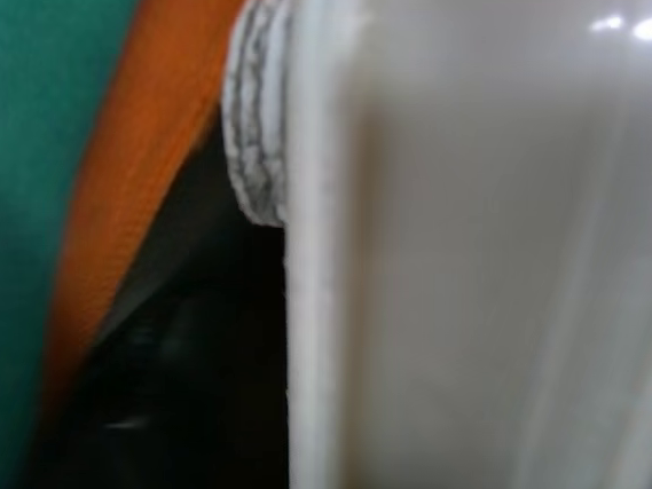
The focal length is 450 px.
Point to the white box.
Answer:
[485,267]

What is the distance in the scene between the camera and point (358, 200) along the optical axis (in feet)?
0.165

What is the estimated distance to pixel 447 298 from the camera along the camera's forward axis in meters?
0.051

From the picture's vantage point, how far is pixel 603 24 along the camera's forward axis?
0.043 meters

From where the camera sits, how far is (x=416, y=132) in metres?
0.046

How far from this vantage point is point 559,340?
53mm

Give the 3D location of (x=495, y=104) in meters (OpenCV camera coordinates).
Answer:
(0.017, -0.014, 0.044)

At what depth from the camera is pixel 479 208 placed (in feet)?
0.156

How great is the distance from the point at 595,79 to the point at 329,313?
37 mm

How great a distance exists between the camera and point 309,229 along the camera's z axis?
0.052 metres

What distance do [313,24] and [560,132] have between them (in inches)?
1.07

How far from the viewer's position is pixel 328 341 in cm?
5.5

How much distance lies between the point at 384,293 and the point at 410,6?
0.031 meters

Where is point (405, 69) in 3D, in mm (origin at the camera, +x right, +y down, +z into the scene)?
(8, -18, 45)
